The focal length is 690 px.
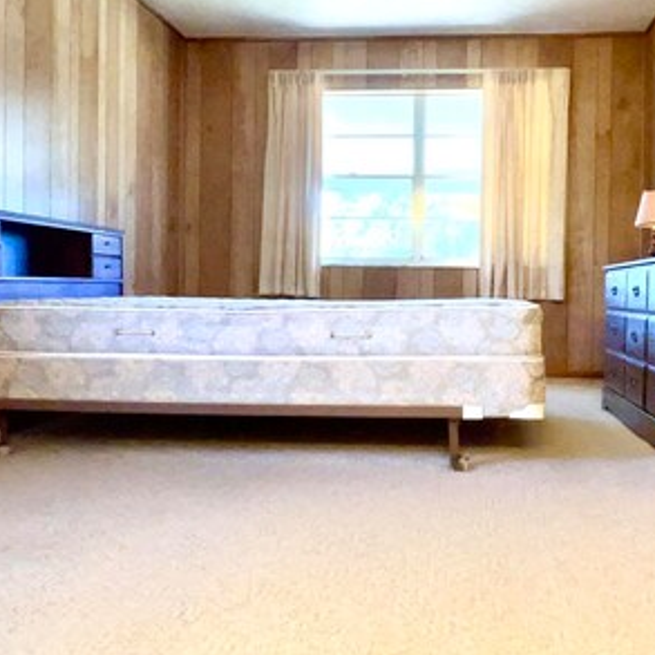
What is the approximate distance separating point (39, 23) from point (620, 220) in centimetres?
422

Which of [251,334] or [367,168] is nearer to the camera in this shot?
[251,334]

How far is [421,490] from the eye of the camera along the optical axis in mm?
2259

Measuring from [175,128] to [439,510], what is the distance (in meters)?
4.62

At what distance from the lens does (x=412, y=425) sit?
133 inches

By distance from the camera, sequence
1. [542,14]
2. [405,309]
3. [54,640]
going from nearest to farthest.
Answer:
[54,640], [405,309], [542,14]

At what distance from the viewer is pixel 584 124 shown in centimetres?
527

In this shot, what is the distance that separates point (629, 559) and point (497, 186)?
4.17 metres

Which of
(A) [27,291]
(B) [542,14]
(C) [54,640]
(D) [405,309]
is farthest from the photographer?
(B) [542,14]

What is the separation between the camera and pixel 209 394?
2776 millimetres

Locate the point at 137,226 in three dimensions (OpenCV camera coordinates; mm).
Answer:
(-1360, -749, 5213)

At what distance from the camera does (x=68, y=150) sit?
4.22 m

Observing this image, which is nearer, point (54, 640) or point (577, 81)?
point (54, 640)

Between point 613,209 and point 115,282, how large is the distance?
12.3ft

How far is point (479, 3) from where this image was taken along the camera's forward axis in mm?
4723

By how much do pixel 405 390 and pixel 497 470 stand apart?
447 millimetres

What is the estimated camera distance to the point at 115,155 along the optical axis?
4.81 meters

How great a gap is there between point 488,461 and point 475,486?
35cm

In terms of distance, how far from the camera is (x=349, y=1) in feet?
15.9

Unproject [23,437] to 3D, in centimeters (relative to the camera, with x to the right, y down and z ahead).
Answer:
(-134, 48, 328)

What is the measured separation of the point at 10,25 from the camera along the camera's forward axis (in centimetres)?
363

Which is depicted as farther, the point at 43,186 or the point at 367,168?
the point at 367,168

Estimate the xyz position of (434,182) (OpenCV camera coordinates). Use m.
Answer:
(0.91, -1.21, 5.61)
